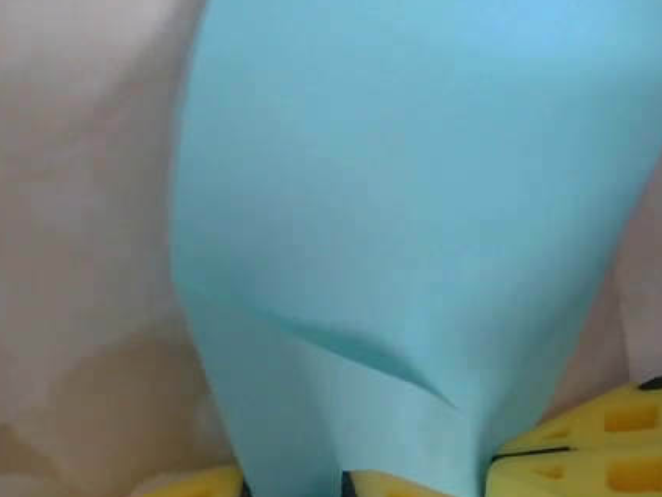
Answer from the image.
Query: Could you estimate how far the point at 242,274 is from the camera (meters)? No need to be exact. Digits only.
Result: 0.10
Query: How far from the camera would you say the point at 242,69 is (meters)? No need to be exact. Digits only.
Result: 0.10
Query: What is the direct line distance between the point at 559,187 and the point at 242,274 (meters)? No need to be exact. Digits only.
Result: 0.07
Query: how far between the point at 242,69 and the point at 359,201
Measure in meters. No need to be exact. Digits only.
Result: 0.03
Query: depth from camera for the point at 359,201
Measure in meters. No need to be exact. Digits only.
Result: 0.11
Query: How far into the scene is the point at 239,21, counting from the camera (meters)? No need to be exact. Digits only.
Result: 0.10
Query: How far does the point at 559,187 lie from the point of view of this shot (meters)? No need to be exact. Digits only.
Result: 0.13
